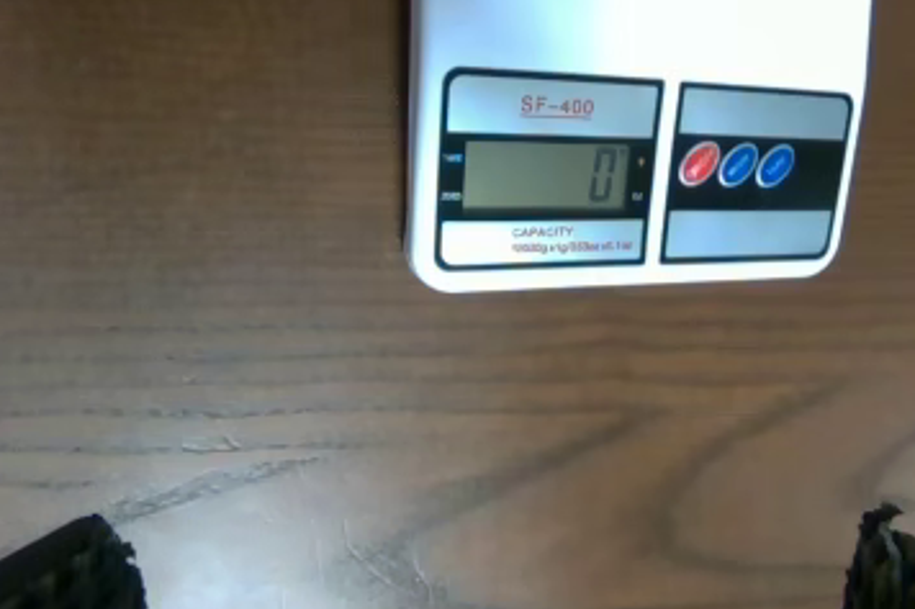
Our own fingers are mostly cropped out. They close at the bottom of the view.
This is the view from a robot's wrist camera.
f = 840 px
Give the straight-line distance between the display seen at (523,176) and the tool tip. Answer in cm. Digits only. Answer: 15.4
